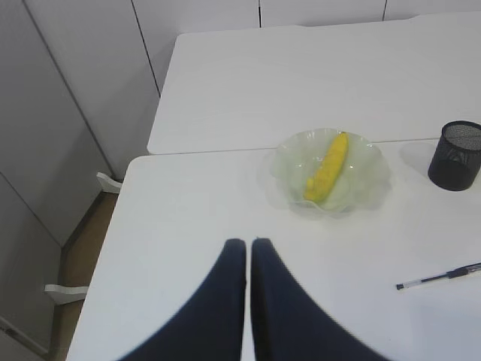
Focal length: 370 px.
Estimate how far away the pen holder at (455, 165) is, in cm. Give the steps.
Actual size ≈ 12.7 cm
Edge pixels: (447, 189), (470, 122)
Size in the image = √((470 - 447)² + (189 - 122)²) = 71 px
Depth = focal length · actual size / size in the image = 370 · 12.7 / 71 = 66.2 cm
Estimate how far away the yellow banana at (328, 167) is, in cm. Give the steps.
Actual size ≈ 3.9 cm
Edge pixels: (321, 163), (338, 174)
Size in the image = √((338 - 321)² + (174 - 163)²) = 20 px
Depth = focal length · actual size / size in the image = 370 · 3.9 / 20 = 72.2 cm
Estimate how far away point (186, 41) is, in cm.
120.9
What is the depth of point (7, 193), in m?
1.18
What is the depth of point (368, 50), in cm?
106.9
